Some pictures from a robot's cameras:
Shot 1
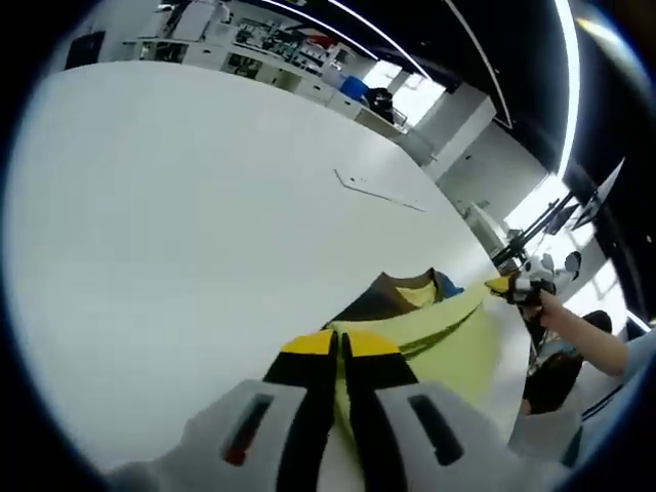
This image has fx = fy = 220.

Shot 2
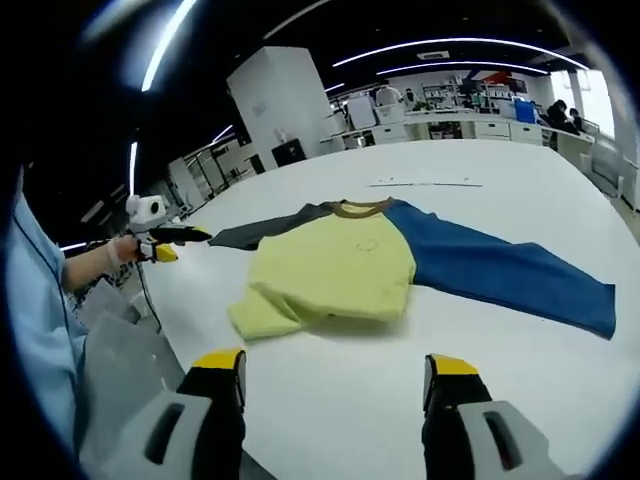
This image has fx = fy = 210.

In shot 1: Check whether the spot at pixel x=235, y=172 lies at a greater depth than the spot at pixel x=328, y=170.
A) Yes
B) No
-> B
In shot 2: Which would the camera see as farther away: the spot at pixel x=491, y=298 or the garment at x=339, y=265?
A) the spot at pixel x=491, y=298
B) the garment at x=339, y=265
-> B
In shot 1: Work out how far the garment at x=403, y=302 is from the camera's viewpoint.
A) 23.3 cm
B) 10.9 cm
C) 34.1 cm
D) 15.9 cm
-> A
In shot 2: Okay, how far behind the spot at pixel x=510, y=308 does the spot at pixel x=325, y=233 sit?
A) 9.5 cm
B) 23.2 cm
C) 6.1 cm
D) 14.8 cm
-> B
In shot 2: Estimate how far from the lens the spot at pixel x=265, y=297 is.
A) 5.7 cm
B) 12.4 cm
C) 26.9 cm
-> C
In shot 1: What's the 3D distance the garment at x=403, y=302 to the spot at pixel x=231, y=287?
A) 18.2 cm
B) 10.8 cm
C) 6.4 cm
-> A
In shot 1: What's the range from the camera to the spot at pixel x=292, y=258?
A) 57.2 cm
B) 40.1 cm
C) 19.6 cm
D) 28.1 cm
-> C
